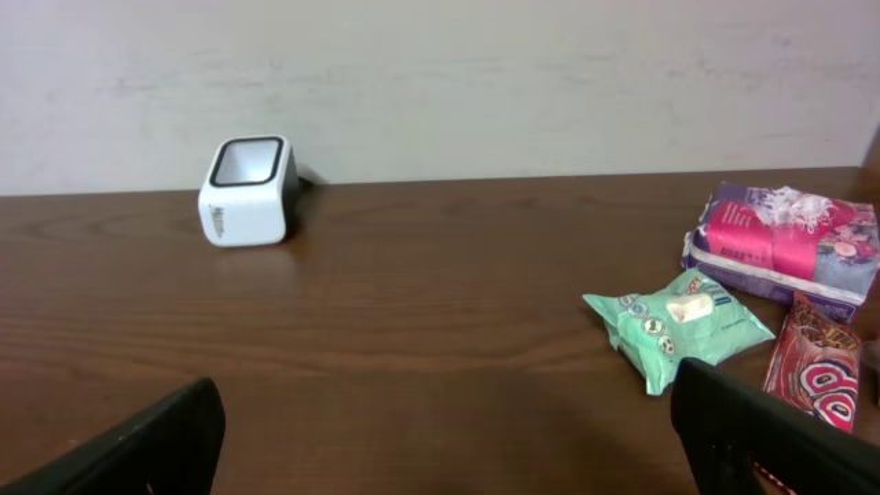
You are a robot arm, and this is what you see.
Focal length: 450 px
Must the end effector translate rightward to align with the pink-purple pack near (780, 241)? Yes
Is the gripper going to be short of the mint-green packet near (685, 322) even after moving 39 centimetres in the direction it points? No
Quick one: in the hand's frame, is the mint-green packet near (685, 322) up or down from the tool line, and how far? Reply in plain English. In the gripper frame, the vertical correction needed to align with the mint-green packet near (685, 322) is 4 inches down.
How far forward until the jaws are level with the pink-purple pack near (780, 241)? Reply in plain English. Along the tool axis, the pink-purple pack near (780, 241) sits beyond the tool tip by 10 inches.
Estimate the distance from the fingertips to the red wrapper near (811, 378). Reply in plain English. Distance from the claw tips to the red wrapper near (811, 378) is estimated at 12 inches.
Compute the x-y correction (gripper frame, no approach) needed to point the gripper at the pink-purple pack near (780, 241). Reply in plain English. To line the gripper up with the pink-purple pack near (780, 241) in its own frame, it should move 11 inches right and 3 inches down.
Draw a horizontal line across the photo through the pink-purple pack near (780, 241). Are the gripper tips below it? Yes.
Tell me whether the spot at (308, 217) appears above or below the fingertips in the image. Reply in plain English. The spot at (308, 217) appears above the fingertips in the image.
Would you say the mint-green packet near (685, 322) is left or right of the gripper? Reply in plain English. For alignment with the mint-green packet near (685, 322), the direction of travel is right.
